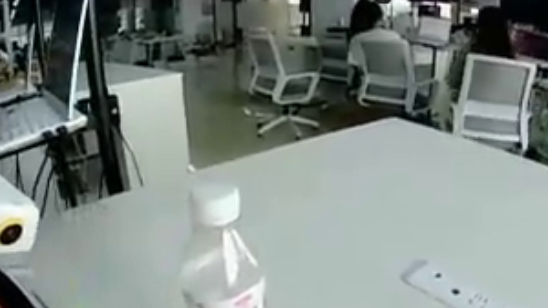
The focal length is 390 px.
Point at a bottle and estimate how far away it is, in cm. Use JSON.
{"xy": [221, 281], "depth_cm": 24.5}
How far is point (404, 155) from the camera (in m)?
0.793
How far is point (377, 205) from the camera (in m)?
0.593
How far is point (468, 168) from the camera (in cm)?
72.8
